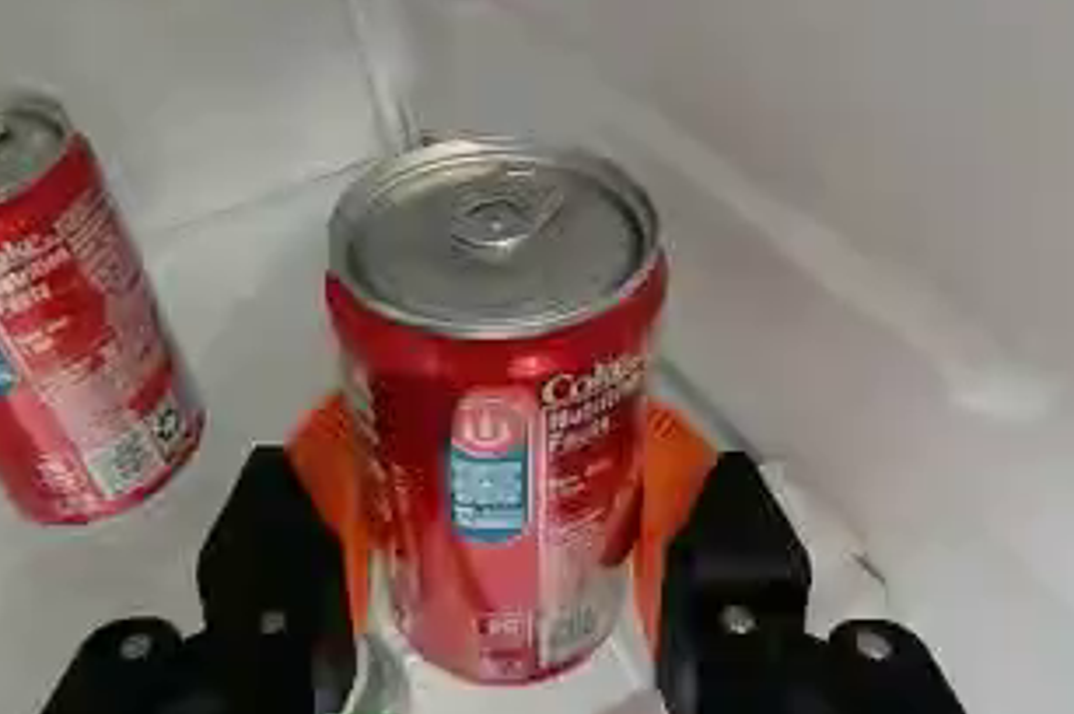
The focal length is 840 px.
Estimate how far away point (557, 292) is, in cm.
12.1
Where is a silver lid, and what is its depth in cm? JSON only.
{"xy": [474, 239], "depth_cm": 13.1}
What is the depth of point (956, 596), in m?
0.184
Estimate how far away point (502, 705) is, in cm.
34.8
